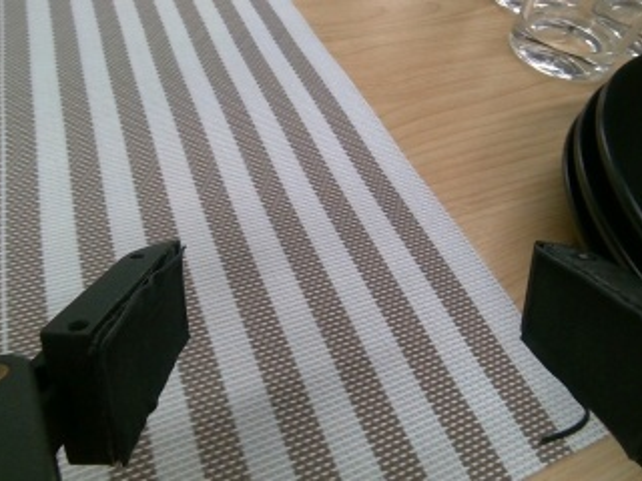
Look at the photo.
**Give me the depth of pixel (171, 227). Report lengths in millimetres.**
~160 millimetres

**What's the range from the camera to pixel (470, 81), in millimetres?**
~245 millimetres

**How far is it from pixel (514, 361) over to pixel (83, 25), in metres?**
~0.266 metres

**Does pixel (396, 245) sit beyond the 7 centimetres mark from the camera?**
yes

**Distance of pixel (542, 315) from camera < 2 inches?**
no

